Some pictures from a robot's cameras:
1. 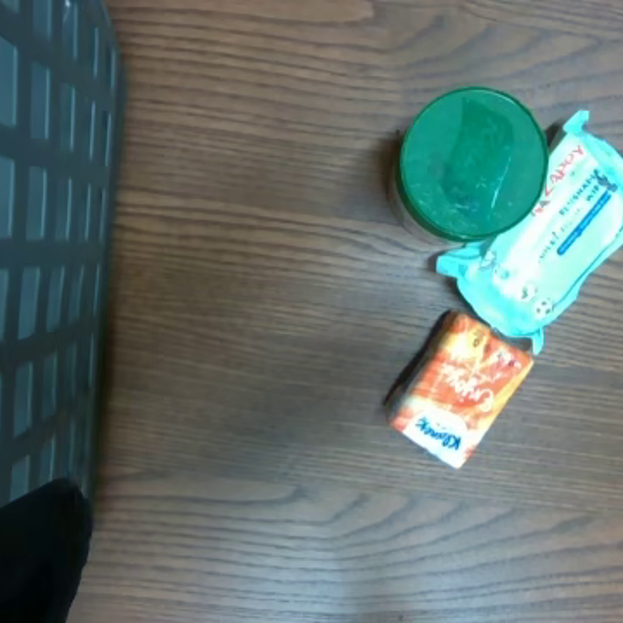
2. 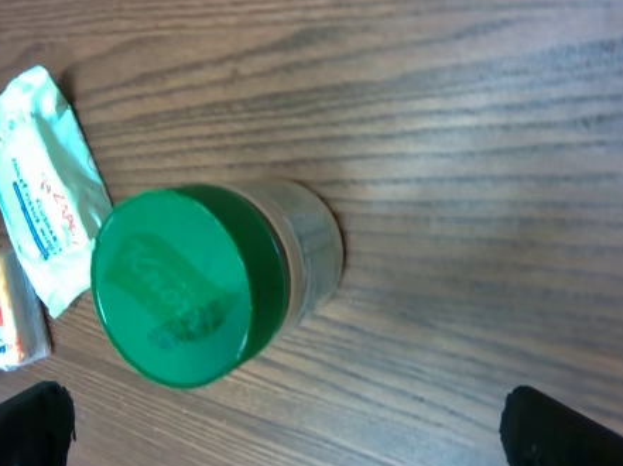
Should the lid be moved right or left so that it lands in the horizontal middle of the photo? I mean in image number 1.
Left
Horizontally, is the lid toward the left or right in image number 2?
Left
